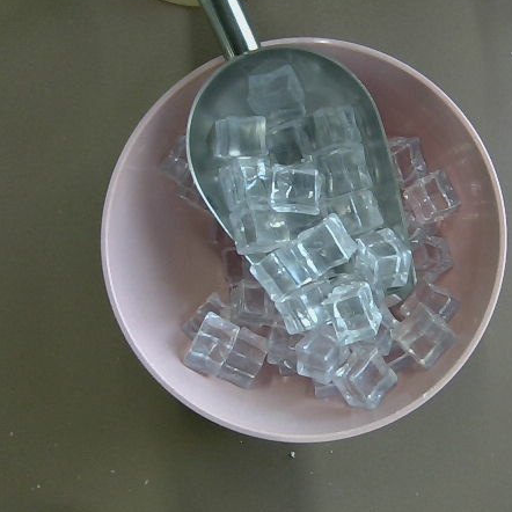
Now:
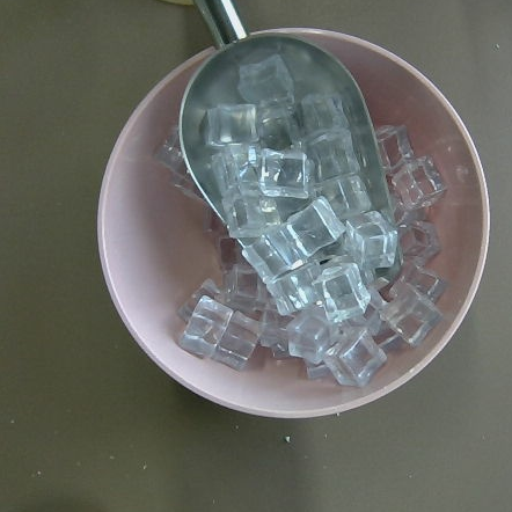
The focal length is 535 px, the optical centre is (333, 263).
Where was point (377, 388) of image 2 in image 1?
[387, 413]
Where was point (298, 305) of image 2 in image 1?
[307, 323]
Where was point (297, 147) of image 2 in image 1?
[308, 162]
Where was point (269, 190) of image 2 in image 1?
[279, 207]
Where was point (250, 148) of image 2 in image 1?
[259, 162]
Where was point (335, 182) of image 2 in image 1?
[347, 198]
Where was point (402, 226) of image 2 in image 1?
[414, 241]
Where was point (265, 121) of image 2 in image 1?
[275, 132]
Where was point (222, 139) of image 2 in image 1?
[231, 152]
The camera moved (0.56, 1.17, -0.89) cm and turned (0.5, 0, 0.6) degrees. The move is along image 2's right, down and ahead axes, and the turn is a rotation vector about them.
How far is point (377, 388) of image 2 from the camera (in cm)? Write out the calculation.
Match in image 1: (387, 413)
Lens distortion: small
Corrected for the turn = (387, 413) rotated by (-0.5, 0, -0.6) degrees = (389, 417)
Shift in y = 417 - 388 = 29 px
Pixels from centre = 417 - 263 = 154 px
Depth = (focal length * move down - pixels from centre * move ahead) / shift = (535 * 1.17 - 154 * (-0.89)) / 29 = (625.95 - (-137.06)) / 29 = 763.01 / 29 = 26.3 cm
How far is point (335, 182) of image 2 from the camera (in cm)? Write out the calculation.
Match in image 1: (347, 198)
Lens distortion: small
Corrected for the turn = (347, 198) rotated by (-0.5, 0, -0.6) degrees = (346, 203)
Shift in y = 203 - 182 = 21 px
Pixels from centre = 203 - 263 = -60 px
Depth = (focal length * move down - pixels from centre * move ahead) / shift = (535 * 1.17 - (-60) * (-0.89)) / 21 = (625.95 - 53.4) / 21 = 572.55 / 21 = 27.3 cm
